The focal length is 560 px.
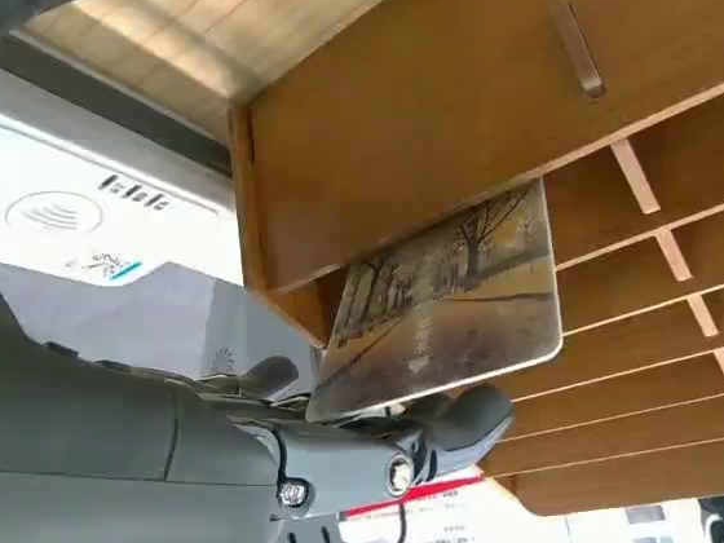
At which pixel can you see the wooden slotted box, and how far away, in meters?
[568,70], 0.119 meters

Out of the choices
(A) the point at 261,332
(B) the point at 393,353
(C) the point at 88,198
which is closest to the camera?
(B) the point at 393,353

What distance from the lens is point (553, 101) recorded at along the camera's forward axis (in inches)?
4.68

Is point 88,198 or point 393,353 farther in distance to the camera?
point 88,198

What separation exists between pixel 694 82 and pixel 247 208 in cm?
11.8

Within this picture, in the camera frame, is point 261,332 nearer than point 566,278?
No

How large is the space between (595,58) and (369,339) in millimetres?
76

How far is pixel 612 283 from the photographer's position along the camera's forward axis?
0.152 m

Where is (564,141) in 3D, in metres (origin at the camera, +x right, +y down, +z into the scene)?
(0.041, -0.027, 0.116)

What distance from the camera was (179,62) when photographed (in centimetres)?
16.6

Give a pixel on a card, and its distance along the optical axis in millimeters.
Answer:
(451, 295), 121 millimeters

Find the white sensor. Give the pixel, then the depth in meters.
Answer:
(56, 219), 0.176 meters

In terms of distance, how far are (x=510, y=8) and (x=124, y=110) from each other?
111 mm

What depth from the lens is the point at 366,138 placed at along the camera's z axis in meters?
0.151

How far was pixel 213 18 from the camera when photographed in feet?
0.509

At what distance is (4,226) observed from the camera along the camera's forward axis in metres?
0.175

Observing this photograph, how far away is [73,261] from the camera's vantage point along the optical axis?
20.2cm

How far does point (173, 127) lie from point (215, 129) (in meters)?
0.018

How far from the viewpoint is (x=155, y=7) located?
0.486ft

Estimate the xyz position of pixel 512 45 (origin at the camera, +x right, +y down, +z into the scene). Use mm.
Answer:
(34, -52, 129)
